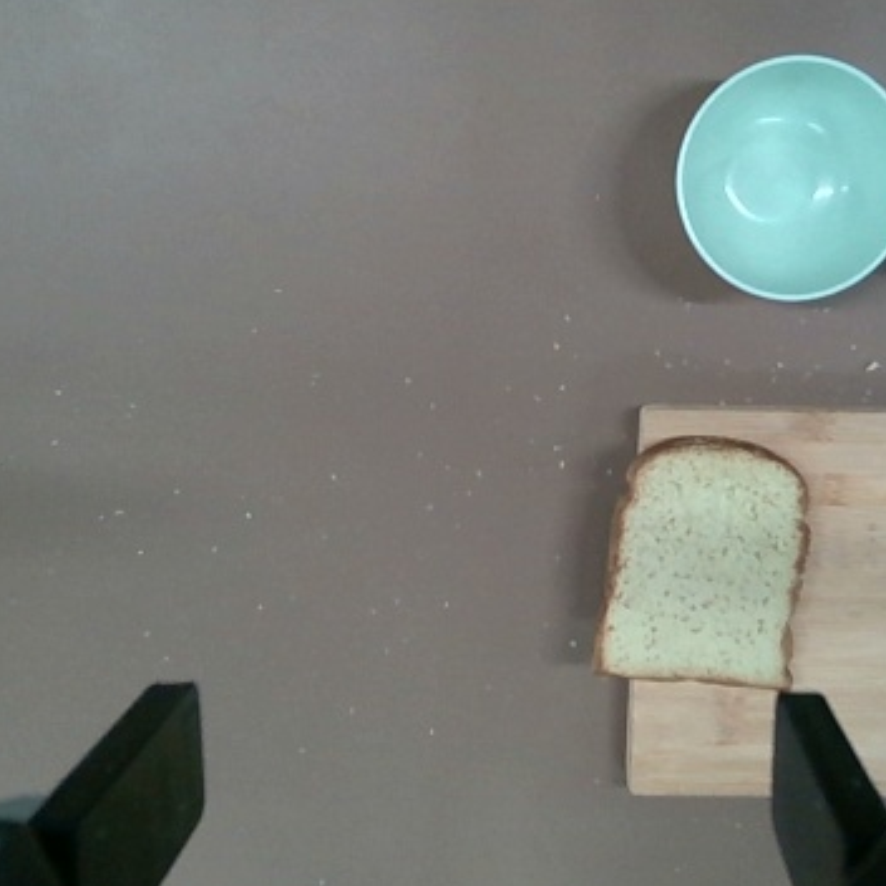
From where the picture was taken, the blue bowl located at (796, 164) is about 0.518 meters away.
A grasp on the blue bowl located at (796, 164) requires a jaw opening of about 0.118 meters.
